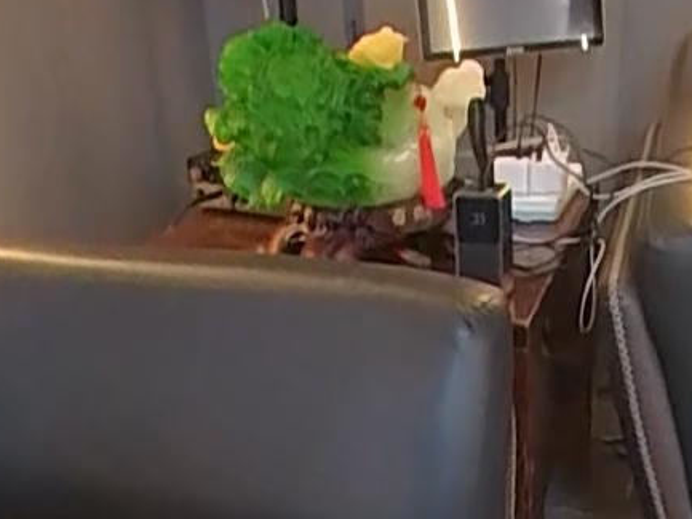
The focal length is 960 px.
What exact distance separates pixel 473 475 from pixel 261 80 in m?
0.468

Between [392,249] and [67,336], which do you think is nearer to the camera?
[67,336]

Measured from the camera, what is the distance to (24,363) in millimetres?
1033

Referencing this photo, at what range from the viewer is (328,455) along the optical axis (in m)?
0.907

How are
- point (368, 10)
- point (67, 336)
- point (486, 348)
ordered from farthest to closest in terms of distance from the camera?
point (368, 10) → point (67, 336) → point (486, 348)

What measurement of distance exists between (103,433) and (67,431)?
0.149ft

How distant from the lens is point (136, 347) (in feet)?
3.191

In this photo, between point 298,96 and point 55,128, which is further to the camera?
point 55,128

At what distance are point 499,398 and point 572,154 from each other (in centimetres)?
51.5

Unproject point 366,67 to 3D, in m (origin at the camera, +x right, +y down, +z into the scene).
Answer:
(0.023, -0.217, 1.082)

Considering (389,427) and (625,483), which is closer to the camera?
(389,427)

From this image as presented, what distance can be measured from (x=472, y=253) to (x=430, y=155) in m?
0.179

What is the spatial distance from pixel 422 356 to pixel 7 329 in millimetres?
487

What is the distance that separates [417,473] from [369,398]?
8.5cm

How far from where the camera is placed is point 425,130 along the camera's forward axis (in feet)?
3.769

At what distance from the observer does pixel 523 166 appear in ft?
4.047

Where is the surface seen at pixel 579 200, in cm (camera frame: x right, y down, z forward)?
(29.2, -7.4, 119.7)

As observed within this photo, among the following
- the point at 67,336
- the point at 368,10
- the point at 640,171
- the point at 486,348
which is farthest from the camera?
the point at 368,10

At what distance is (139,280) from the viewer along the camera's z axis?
0.953 meters

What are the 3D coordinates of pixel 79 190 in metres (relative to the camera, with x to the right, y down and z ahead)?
(-0.496, -0.128, 1.780)

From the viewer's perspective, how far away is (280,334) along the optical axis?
2.923 feet

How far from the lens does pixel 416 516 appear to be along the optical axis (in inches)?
35.16

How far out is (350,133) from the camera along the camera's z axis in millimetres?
1081
